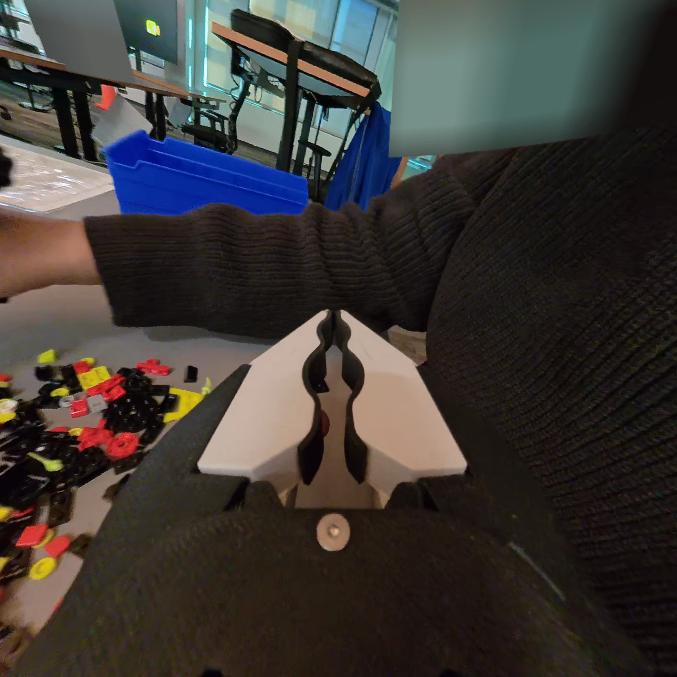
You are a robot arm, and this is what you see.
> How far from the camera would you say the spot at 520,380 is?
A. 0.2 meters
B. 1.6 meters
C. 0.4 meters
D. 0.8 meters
A. 0.2 meters
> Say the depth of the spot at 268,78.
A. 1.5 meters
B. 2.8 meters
A. 1.5 meters
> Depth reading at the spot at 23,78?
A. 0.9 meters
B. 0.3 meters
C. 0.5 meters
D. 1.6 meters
D. 1.6 meters
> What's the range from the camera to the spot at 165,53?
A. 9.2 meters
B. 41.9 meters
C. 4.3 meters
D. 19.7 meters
C. 4.3 meters
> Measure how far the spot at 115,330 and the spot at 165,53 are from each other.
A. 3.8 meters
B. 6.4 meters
B. 6.4 meters
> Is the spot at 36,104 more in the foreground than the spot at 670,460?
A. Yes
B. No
B. No
